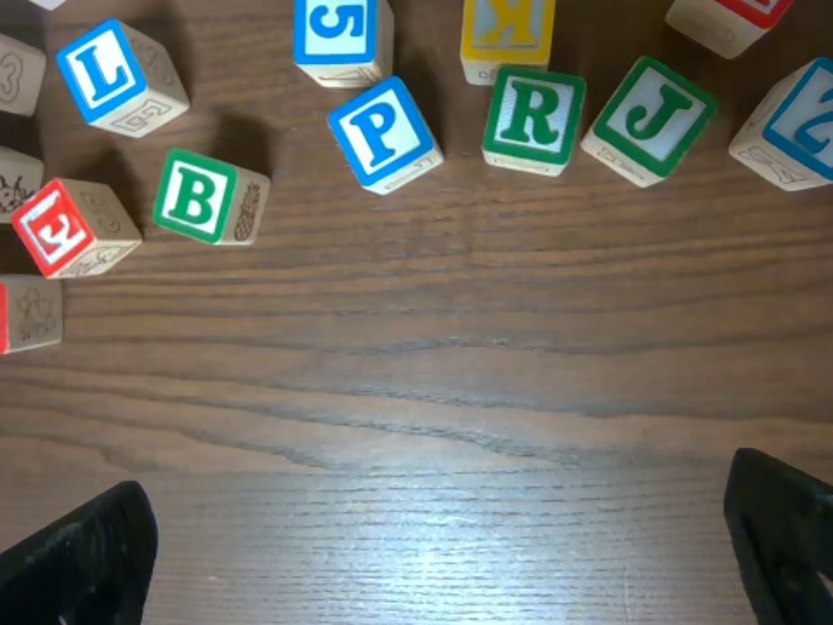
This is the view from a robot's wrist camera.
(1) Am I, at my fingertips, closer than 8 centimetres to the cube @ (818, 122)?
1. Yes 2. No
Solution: 2
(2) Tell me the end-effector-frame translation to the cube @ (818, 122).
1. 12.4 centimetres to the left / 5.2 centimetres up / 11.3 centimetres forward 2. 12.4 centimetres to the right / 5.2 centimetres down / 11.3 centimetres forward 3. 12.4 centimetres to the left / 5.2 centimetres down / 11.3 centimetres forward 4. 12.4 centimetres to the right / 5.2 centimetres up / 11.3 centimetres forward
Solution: 4
